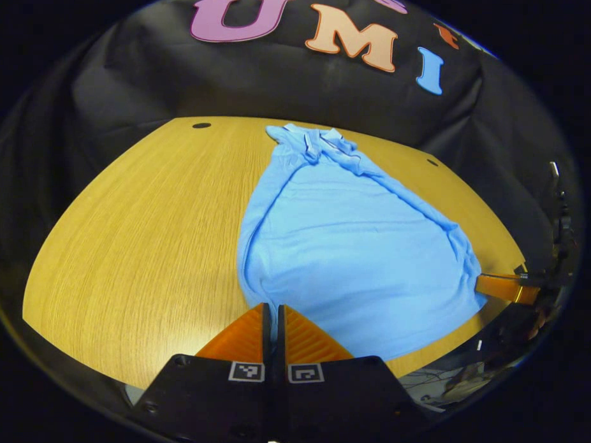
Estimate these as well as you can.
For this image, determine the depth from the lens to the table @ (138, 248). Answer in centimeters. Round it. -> Roughly 16 centimeters
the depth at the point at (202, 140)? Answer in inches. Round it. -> Roughly 15 inches
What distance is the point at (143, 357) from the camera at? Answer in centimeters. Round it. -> Roughly 9 centimeters
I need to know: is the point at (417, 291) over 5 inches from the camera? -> Yep
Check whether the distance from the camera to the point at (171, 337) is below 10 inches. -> Yep
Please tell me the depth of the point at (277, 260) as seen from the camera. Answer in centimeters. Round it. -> Roughly 19 centimeters
